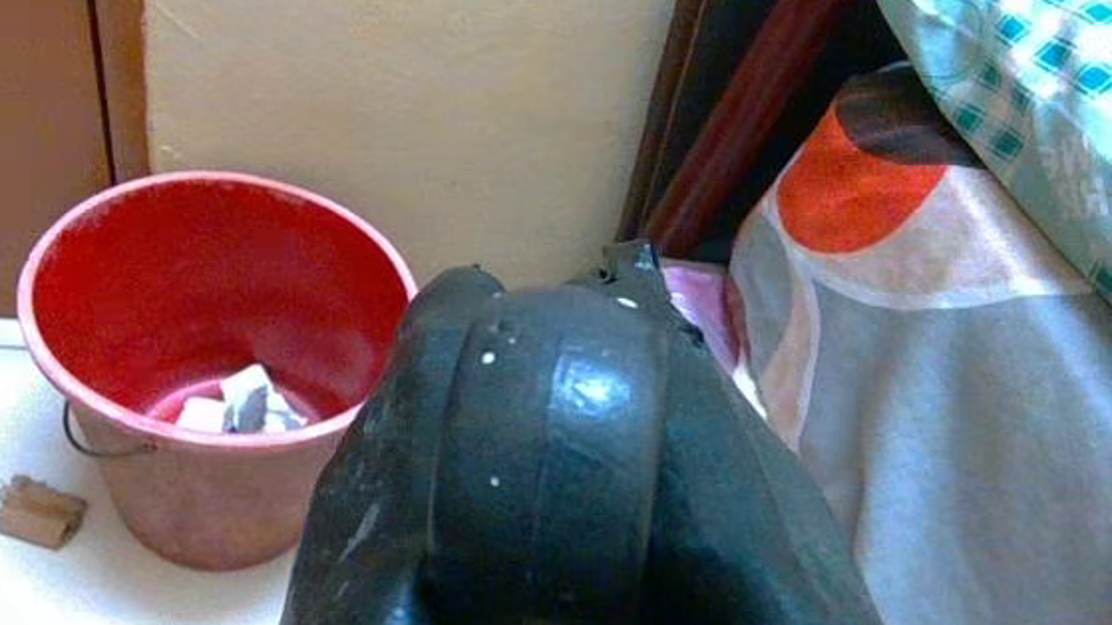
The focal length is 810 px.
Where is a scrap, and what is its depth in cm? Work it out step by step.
Pixel: (40, 512)
Opposite edges: (29, 541), (47, 487)
Size in the image = √((47 - 29)² + (541 - 487)²) = 57 px
True size ≈ 4.8 cm
Distance = focal length · true size / size in the image = 810 · 4.8 / 57 = 68.2 cm
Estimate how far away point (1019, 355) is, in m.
0.405
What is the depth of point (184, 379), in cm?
79.7
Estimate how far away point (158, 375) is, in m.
0.775
